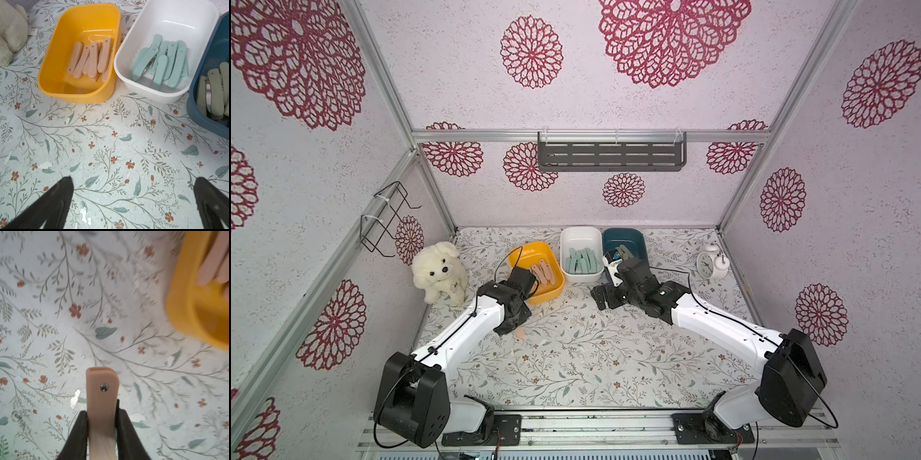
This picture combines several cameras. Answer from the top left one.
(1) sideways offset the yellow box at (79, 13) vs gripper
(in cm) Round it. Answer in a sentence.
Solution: Compared with the fingertips, the yellow box at (79, 13) sits off to the side by 15 cm left.
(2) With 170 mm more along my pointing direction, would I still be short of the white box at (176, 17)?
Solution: yes
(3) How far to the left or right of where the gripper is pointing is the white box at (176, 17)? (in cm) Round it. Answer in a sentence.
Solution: Relative to the jaws, the side-to-side position of the white box at (176, 17) is 11 cm right.
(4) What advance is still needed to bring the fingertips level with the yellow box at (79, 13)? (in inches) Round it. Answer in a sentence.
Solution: The fingertips would come level with the yellow box at (79, 13) after a forward move of 14 in.
